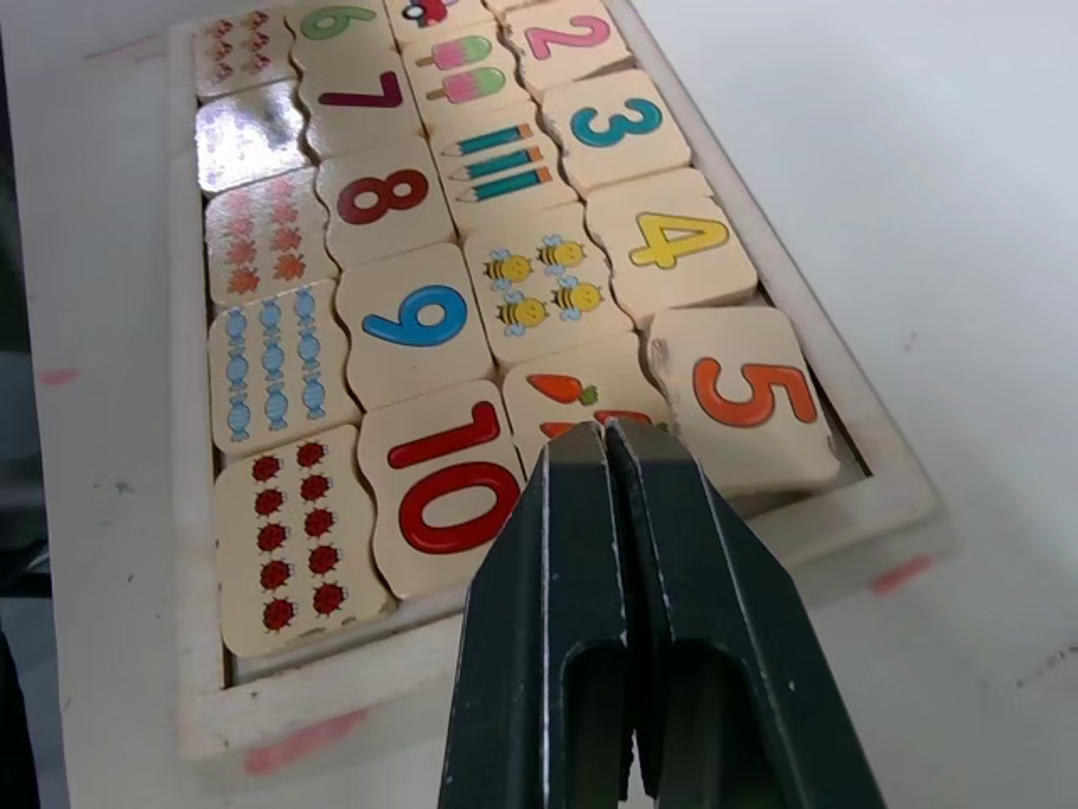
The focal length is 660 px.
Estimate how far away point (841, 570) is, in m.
0.11
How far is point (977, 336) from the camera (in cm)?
12.5
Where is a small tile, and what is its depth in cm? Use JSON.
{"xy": [278, 349], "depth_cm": 13.5}
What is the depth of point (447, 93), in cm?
16.5
